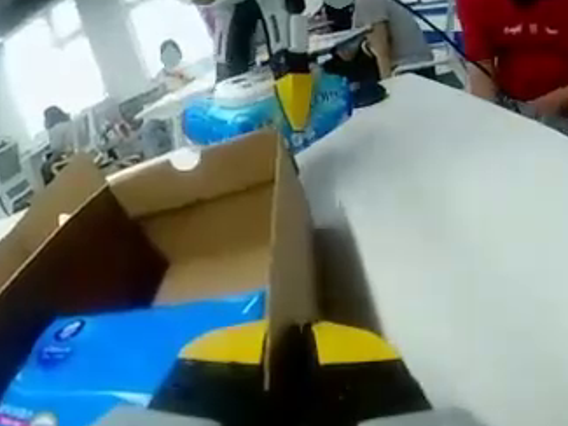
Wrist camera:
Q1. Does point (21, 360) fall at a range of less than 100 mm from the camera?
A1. No.

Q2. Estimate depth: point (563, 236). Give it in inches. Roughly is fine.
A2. 7 in.

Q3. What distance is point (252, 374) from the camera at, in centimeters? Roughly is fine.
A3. 8 cm.

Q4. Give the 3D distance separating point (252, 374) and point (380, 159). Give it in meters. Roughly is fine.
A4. 0.31 m.

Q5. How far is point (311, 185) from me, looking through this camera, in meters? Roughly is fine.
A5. 0.36 m.

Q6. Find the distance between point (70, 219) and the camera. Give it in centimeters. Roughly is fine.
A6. 22 cm.

